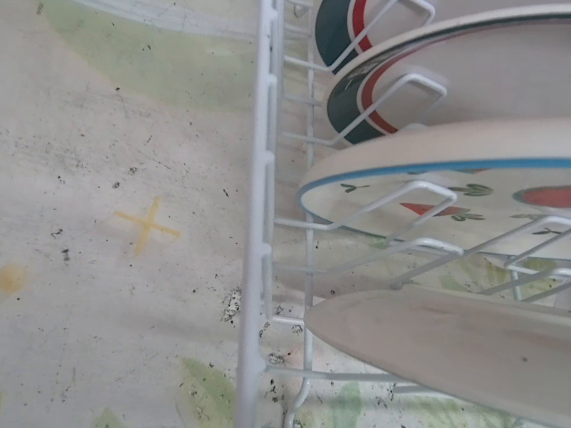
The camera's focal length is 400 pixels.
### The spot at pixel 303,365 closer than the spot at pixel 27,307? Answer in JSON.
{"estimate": false}

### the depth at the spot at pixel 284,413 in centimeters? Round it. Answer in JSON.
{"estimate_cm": 20}

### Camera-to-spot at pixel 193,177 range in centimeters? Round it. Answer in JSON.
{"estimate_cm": 23}

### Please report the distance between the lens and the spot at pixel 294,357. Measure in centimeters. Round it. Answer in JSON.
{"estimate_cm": 21}

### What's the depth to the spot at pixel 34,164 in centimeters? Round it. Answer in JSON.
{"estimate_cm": 20}

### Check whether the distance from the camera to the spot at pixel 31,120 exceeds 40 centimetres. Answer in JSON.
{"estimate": false}

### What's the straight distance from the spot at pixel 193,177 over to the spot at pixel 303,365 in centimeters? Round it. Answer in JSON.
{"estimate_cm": 11}

